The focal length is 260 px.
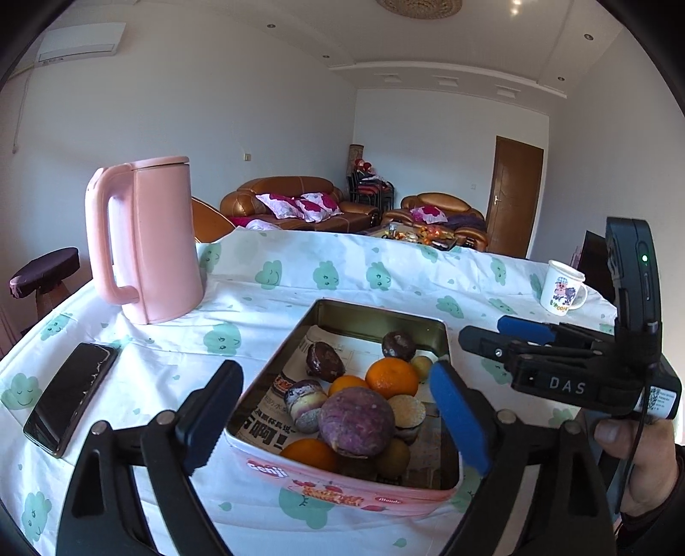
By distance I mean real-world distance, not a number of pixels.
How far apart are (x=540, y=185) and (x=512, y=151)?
735 millimetres

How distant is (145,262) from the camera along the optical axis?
10.34 inches

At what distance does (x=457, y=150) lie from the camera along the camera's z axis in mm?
3566

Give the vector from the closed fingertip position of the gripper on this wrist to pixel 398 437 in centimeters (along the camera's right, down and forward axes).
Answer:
(4.6, 7.1, 3.5)

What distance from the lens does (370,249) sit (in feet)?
1.57

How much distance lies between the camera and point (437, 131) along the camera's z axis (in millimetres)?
3605

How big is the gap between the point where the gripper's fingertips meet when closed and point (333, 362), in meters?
0.11

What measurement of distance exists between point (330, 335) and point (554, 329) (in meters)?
0.24

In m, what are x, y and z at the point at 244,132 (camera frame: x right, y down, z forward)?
(-1.017, -1.788, 2.397)

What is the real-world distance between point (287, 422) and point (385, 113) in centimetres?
507.7

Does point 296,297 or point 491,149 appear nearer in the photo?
point 296,297

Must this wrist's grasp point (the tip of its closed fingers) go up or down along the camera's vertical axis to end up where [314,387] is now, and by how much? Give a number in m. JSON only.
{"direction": "down", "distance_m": 0.038}

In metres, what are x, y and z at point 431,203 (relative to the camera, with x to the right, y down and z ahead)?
(1.501, -1.399, 3.747)

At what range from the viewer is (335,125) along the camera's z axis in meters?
3.75

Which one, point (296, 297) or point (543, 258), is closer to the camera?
point (296, 297)

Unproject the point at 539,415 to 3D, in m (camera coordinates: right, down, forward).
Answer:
(0.217, 0.131, 0.192)

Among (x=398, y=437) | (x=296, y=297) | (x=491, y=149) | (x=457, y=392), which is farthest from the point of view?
(x=491, y=149)

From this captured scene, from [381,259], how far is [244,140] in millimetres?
2792

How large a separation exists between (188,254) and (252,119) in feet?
9.64

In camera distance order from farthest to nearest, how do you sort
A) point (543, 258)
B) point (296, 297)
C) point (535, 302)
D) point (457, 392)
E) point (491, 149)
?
point (491, 149) > point (543, 258) > point (535, 302) > point (296, 297) > point (457, 392)

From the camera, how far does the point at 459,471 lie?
117 mm

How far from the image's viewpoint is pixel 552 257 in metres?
2.65

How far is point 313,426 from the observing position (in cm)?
17.5

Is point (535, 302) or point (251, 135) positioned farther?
point (251, 135)

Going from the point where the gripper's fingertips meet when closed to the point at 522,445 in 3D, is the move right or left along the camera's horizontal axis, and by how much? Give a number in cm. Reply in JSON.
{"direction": "right", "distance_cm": 5.6}

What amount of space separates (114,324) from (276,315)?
0.24m

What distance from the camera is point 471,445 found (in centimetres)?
6.6
